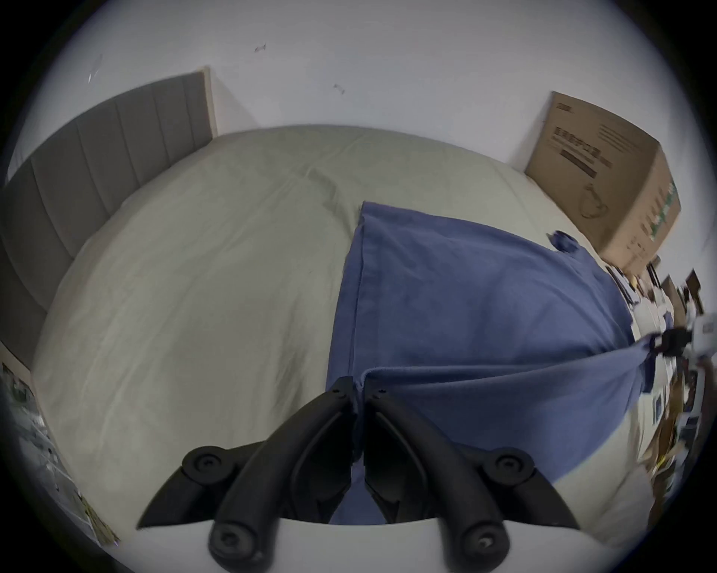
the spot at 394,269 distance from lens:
21.0 cm
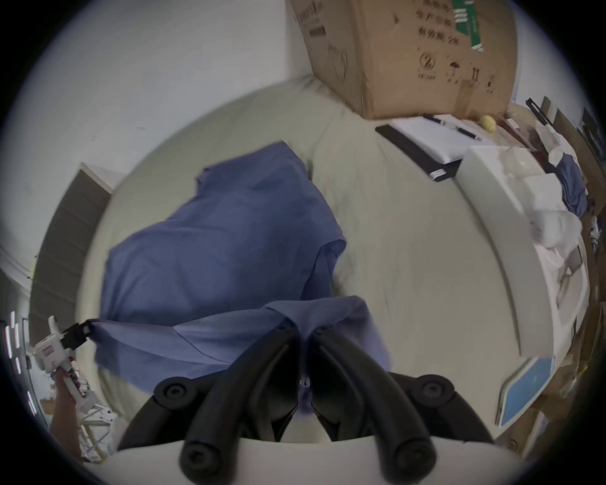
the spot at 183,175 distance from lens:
36.7 cm
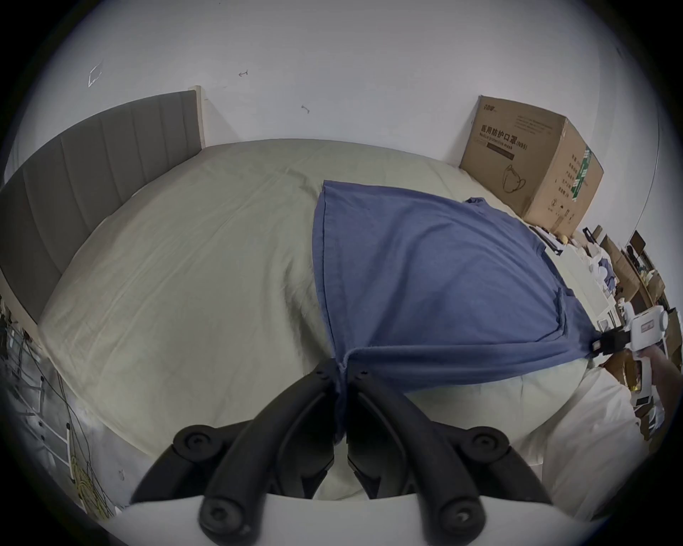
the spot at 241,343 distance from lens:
17.8 cm
